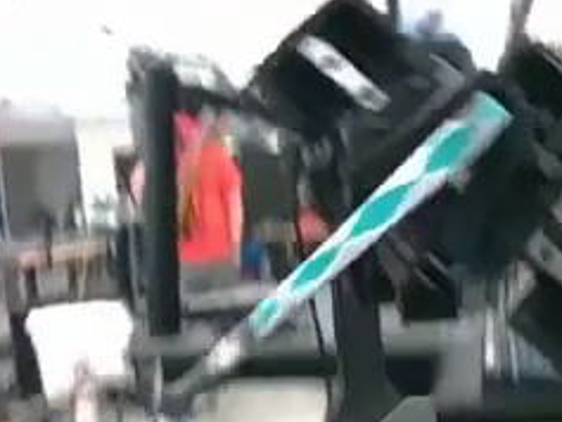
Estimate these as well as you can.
<question>closer to camera: point (207, 79) or point (1, 133)?
a. point (1, 133)
b. point (207, 79)</question>
<answer>b. point (207, 79)</answer>
<question>Does point (373, 413) appear deeper in the image than point (32, 155)?
a. No
b. Yes</question>
<answer>a. No</answer>
<question>What depth does the camera see point (221, 84) at?
a. 0.5 m
b. 1.2 m
c. 0.8 m
d. 0.4 m</question>
<answer>b. 1.2 m</answer>
